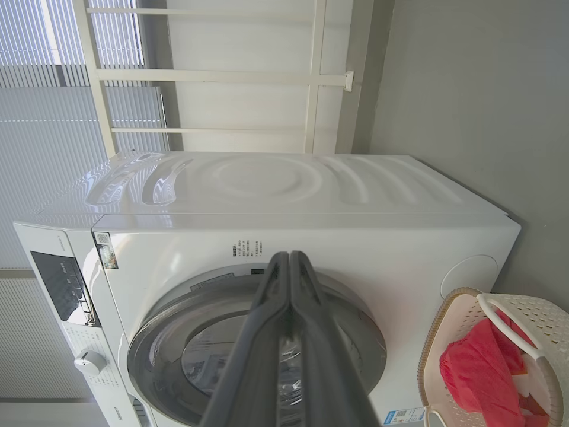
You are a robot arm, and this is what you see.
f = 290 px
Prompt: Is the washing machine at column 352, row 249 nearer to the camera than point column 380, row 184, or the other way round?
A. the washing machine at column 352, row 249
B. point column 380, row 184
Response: A. the washing machine at column 352, row 249

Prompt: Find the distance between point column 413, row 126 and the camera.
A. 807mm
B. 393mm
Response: A. 807mm

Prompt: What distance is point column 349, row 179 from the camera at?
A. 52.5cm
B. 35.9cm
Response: A. 52.5cm

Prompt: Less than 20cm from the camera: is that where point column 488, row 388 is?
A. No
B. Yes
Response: A. No

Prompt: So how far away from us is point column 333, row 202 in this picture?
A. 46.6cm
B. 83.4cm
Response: A. 46.6cm

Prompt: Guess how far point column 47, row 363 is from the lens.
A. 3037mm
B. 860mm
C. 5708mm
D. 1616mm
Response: D. 1616mm

